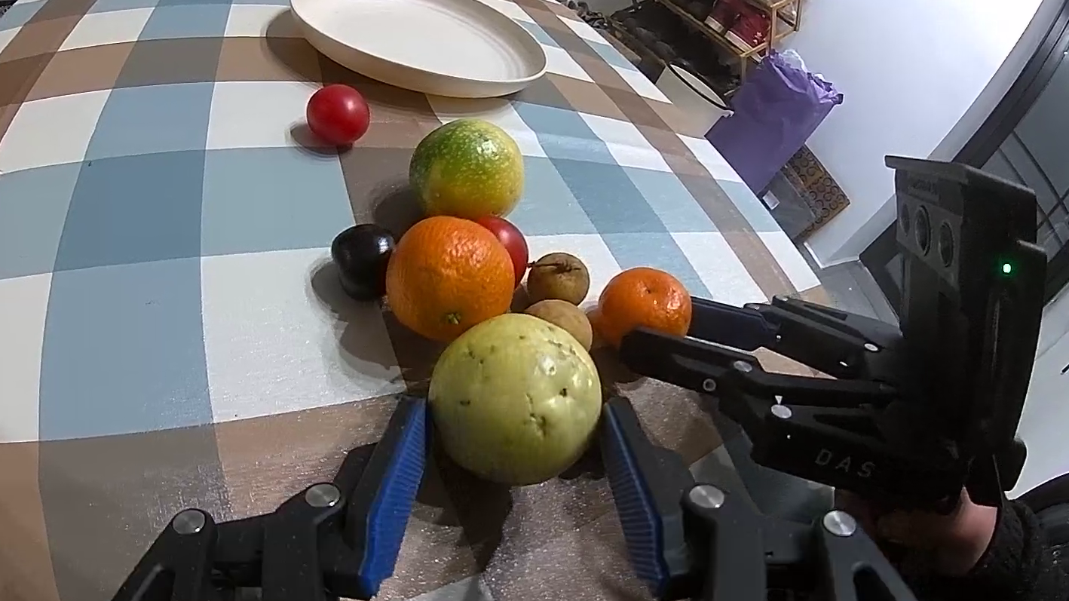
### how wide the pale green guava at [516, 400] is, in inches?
1.7 in, roughly.

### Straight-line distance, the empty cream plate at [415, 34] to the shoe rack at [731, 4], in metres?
About 1.470 m.

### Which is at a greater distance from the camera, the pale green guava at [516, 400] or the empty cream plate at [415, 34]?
I think the empty cream plate.

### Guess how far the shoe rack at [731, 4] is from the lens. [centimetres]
The camera is 125.1 cm from the shoe rack at [731, 4].

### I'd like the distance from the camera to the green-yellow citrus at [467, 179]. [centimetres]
It's 17.2 cm away.

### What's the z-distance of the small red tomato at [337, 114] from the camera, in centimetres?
About 19.1 cm from the camera.

